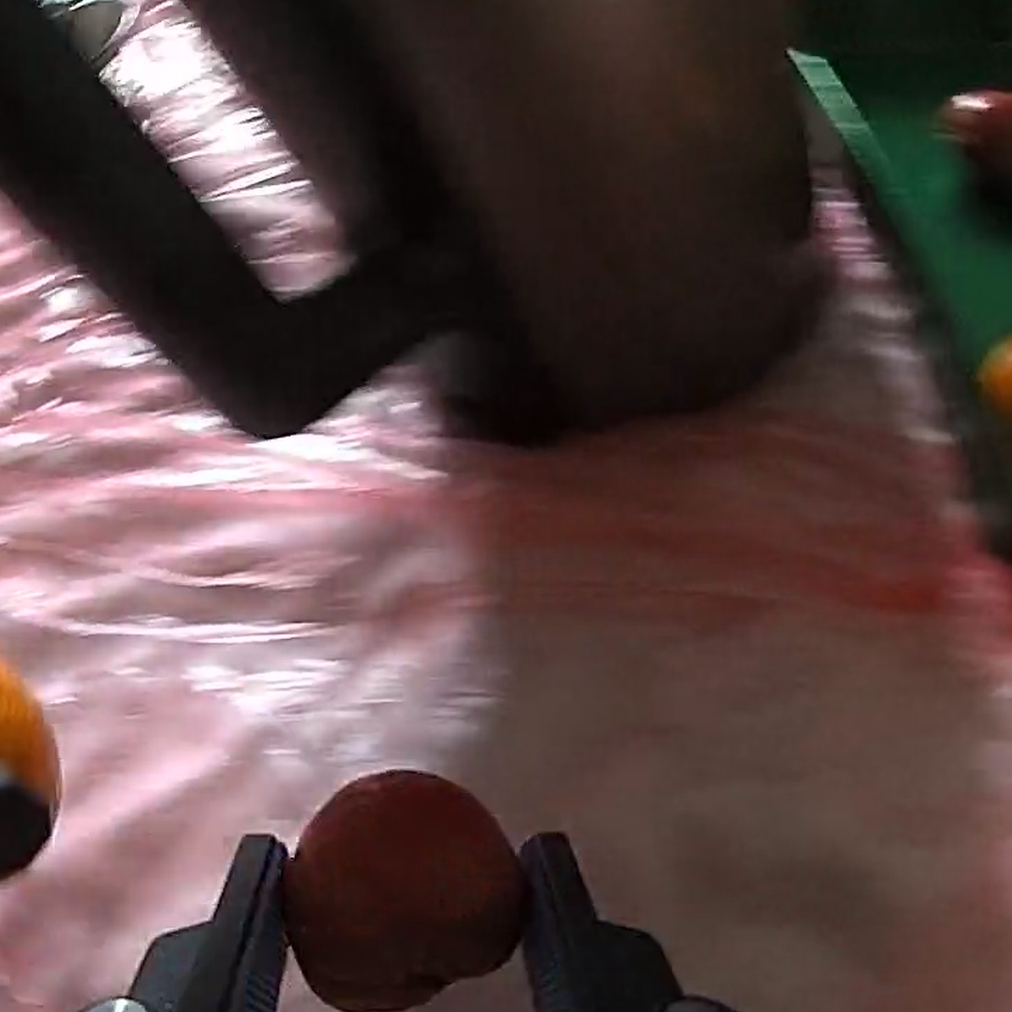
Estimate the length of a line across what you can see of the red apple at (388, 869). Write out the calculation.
Actual span ≈ 3.0 cm
Endpoints: (349, 784), (443, 990)
Span in the image = √((443 - 349)² + (990 - 784)²) = 226 px
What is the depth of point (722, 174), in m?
0.157
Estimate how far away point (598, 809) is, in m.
0.153
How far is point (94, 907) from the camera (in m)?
0.177
